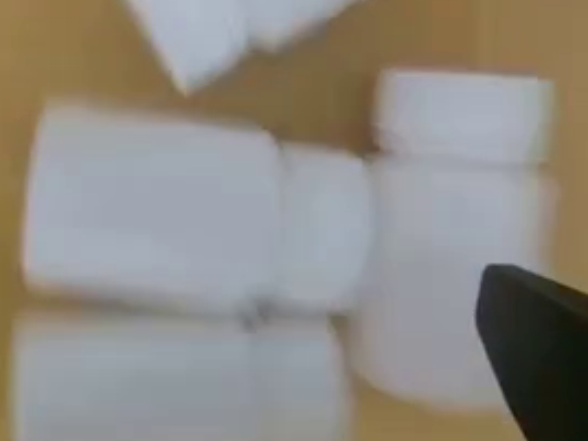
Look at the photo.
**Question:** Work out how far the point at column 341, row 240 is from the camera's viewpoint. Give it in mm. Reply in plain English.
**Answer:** The point at column 341, row 240 lies at roughly 153 mm from the camera.

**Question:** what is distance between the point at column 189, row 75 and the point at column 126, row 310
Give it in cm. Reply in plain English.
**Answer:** Measured in 3D, the distance from the point at column 189, row 75 to the point at column 126, row 310 is 5.2 cm.

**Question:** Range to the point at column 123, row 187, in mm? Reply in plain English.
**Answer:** Along the camera's viewing axis, the point at column 123, row 187 is 135 mm out.

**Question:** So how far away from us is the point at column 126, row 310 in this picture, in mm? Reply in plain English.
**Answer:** From the viewpoint of this photo, the point at column 126, row 310 is 151 mm away.

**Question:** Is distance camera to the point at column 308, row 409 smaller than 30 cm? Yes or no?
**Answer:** Yes

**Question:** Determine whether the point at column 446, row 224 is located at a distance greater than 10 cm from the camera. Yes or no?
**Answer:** Yes

